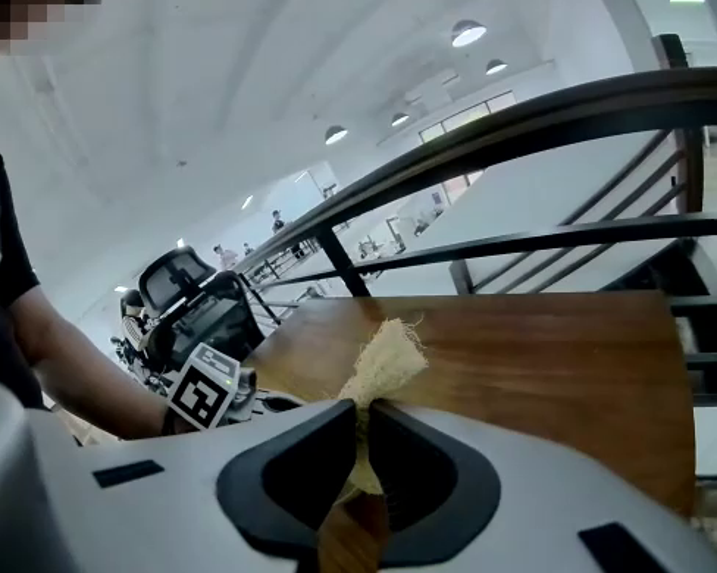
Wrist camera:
In camera coordinates, the point at (x=476, y=318) has a depth of 14.0 inches.
Seen from the camera, of the scrubber located at (x=388, y=356) and the point at (x=240, y=146) the further one is the point at (x=240, y=146).
From the scrubber located at (x=388, y=356) to the point at (x=492, y=194) it is 77.5 inches.
From the viewpoint of this photo, the point at (x=492, y=194) is 61.5 inches away.
A straight line from the point at (x=559, y=368) to the point at (x=216, y=146) would be 215.6 inches long.
Taking the point at (x=559, y=368) as the reference, the point at (x=529, y=215) is farther away by 48.5 inches.
